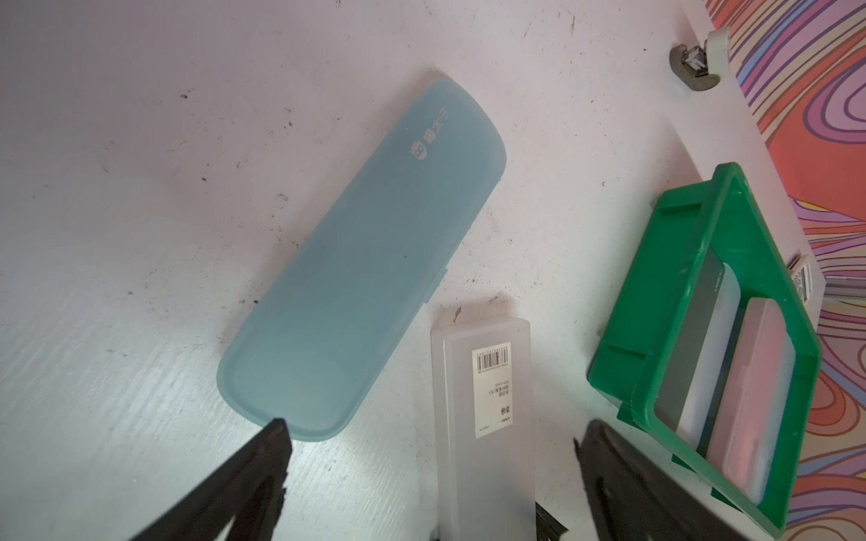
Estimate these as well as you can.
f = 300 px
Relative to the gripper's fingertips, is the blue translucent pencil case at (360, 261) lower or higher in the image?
higher
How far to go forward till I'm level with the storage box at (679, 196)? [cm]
24.4 cm
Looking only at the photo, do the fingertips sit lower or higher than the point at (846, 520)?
higher
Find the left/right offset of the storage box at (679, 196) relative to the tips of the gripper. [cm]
right: 25.2 cm
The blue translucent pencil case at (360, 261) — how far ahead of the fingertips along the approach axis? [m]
0.090 m
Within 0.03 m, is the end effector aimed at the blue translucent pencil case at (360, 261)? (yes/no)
no
